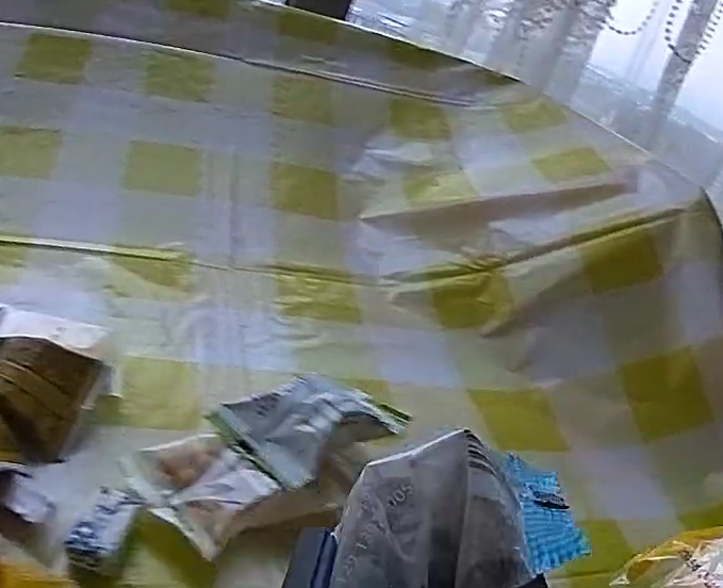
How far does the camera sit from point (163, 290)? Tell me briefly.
I'd estimate 15.4 in.

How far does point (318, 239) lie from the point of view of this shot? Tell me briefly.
About 19.0 in from the camera.

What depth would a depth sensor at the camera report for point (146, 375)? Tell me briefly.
Looks like 12.7 in.

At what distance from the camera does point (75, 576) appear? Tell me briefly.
Maybe 8.3 in.

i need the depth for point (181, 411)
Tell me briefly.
Around 12.1 in.

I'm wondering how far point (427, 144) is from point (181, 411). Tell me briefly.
14.2 in or so.

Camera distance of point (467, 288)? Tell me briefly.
It's about 18.3 in away.

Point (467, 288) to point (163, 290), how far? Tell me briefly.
8.3 in or so.

